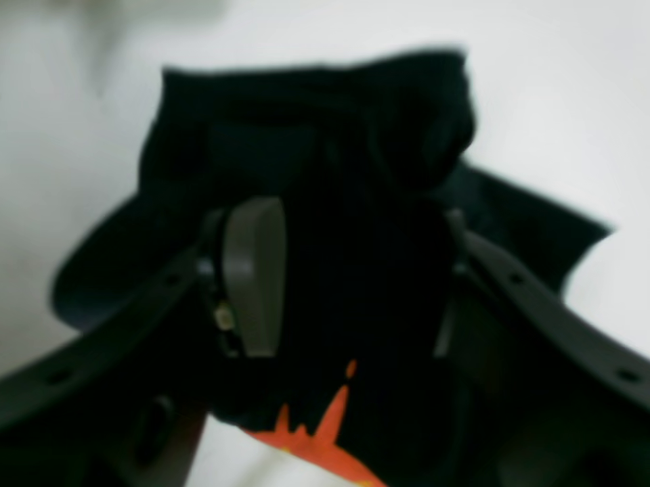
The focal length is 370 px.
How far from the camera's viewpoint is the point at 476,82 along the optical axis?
9.84 inches

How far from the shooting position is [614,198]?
22.2 cm

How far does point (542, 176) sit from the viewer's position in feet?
0.75

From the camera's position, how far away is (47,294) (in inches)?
8.59

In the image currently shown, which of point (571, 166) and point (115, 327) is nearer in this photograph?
point (115, 327)

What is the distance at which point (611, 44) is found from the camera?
256mm

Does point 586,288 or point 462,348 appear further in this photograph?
point 586,288

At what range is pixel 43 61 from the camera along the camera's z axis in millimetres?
264

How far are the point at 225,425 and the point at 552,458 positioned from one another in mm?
154

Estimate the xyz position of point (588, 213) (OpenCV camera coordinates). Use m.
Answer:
(0.163, -0.019, 0.219)

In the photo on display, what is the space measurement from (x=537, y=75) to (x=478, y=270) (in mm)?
238

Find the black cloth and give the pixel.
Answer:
(317,136)

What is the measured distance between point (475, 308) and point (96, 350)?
0.07 metres

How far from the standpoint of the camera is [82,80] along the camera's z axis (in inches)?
10.19

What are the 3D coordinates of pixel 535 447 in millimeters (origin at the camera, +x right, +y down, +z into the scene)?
(37, 36, 63)

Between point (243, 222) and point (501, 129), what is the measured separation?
21.2 cm

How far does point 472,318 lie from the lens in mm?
80
